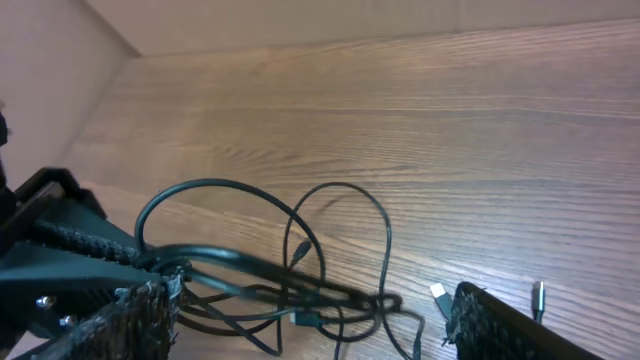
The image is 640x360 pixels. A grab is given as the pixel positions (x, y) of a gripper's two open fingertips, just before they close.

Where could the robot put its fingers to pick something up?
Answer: [[261, 215], [273, 179]]

